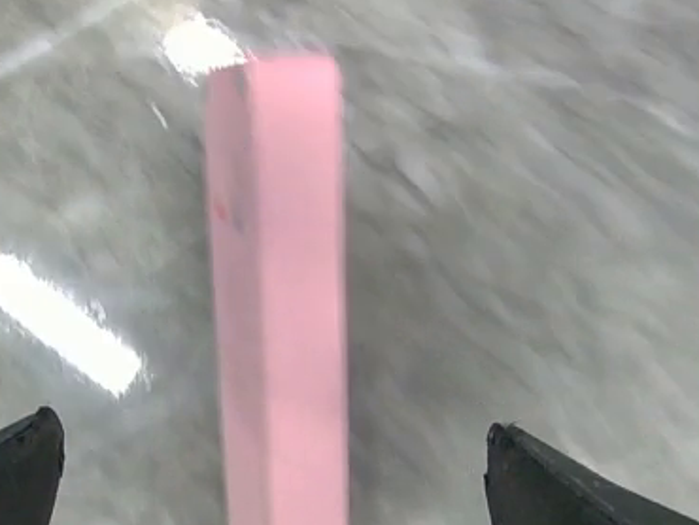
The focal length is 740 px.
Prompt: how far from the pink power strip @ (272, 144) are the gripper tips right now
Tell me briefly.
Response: The fingertips are 9.2 cm from the pink power strip @ (272, 144).

